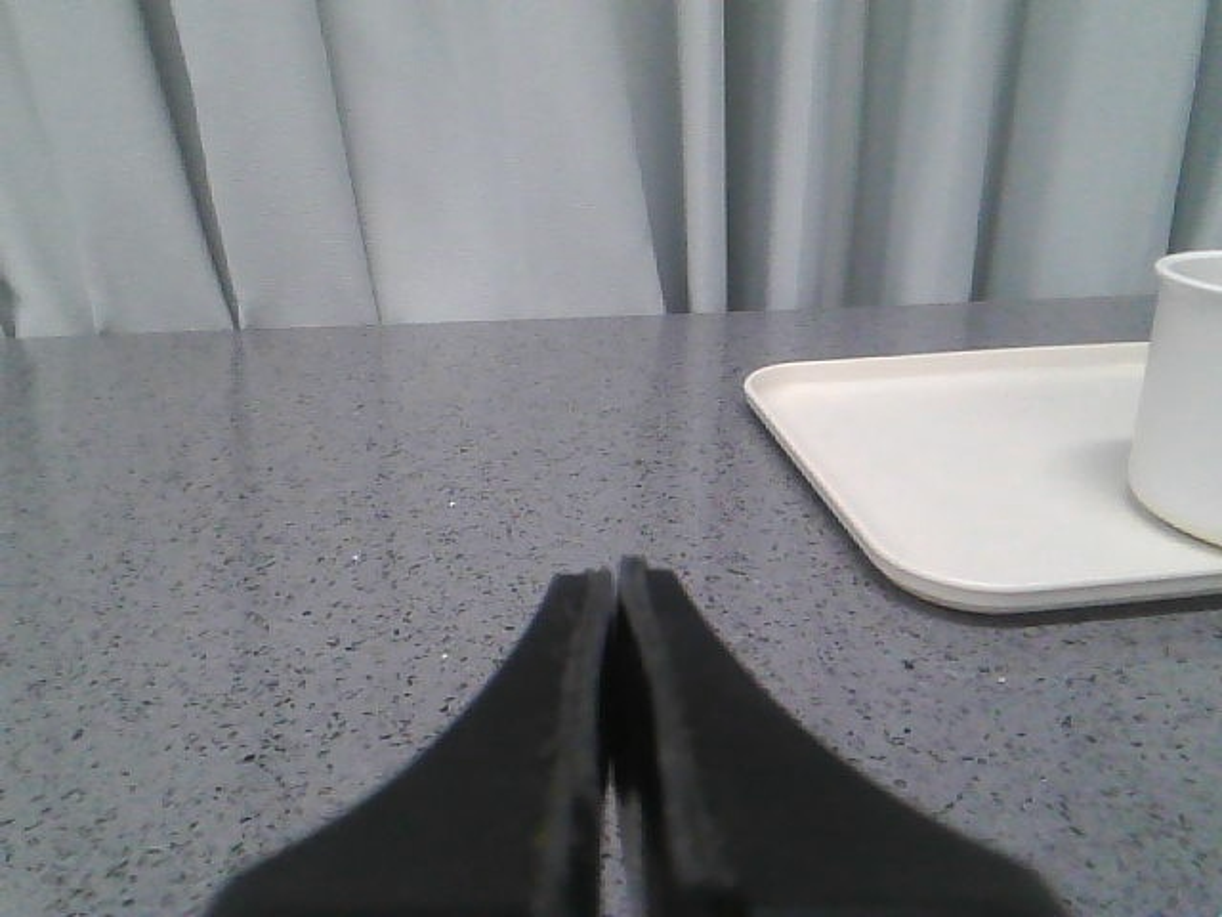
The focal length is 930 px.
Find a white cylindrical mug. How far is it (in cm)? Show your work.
Position in the image: (1177, 438)
Opposite edges: (1175, 255), (1175, 526)
Size in the image = 526 − 255 = 271 px
True size ≈ 9.5 cm
Depth = focal length × true size ÷ size in the image = 930 × 9.5 ÷ 271 = 32.6 cm
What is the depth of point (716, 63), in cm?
55.6
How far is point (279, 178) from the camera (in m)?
0.56
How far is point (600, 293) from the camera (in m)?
0.61
